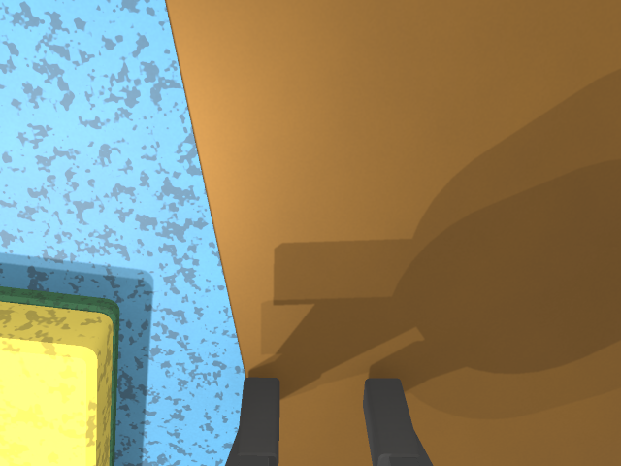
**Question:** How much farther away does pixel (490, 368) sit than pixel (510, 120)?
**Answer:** With pixel (510, 120) set to zero depth, pixel (490, 368) sits at 3.2 cm.

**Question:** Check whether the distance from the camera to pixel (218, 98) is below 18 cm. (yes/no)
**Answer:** Yes

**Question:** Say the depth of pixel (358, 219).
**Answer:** The image puts pixel (358, 219) at a depth of 13.7 cm.

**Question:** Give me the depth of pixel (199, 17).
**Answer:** From where the picture was taken, pixel (199, 17) is about 11.3 cm away.

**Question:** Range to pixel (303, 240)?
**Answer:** The estimated depth of pixel (303, 240) from the camera is 13.8 cm.

